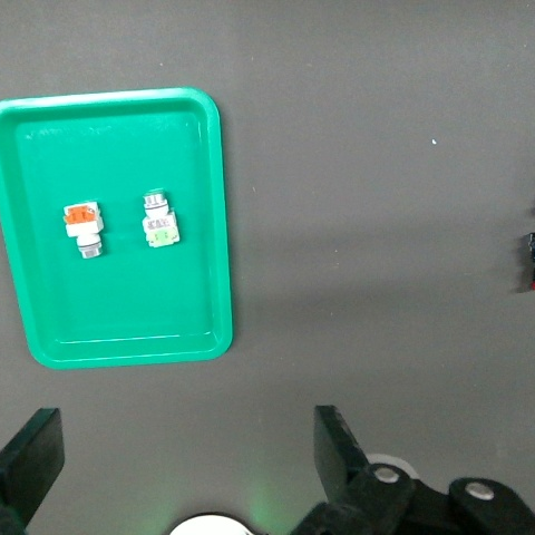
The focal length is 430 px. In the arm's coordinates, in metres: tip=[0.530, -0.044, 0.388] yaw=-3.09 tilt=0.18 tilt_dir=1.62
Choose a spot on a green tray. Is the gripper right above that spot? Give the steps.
Green tray: at (140, 303)
Going straight down, the gripper lands at: (208, 238)
Error right in the image ≈ -0.092 m
Error up in the image ≈ -0.085 m
Image right, in the arm's axes = (cos(yaw), sin(yaw)) = (cos(-3.09), sin(-3.09)) = (-0.999, -0.052)
Image up, in the arm's axes = (-sin(yaw), cos(yaw)) = (0.052, -0.999)
Move = error right × image right + error up × image up = -0.092 × (-0.999, -0.052) + (-0.085) × (0.052, -0.999) = (0.087, 0.090) m
New position = tip + move = (0.530, -0.044) + (0.087, 0.090) = (0.617, 0.046) m
Length of the move = √(0.087² + 0.090²) = 0.125 m
Lined up (within 0.02 m)? 0.125 ≥ 0.02, so no
